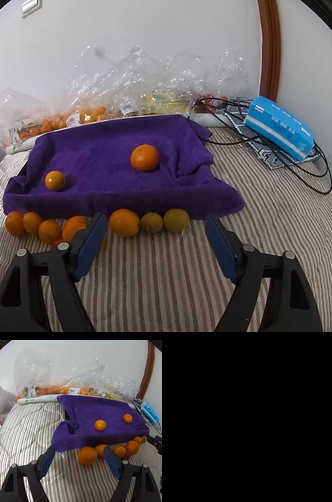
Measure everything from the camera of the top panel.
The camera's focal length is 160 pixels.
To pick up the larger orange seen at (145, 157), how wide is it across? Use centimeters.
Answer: 4.4 cm
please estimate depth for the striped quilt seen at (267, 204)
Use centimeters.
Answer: 17.9 cm
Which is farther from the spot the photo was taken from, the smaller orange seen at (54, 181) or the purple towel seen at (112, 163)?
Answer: the purple towel
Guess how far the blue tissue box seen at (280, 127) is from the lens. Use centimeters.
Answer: 22.1 cm
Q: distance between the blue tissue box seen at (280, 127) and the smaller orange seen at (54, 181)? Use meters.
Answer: 0.407 m
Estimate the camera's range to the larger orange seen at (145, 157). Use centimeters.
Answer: 22.3 cm
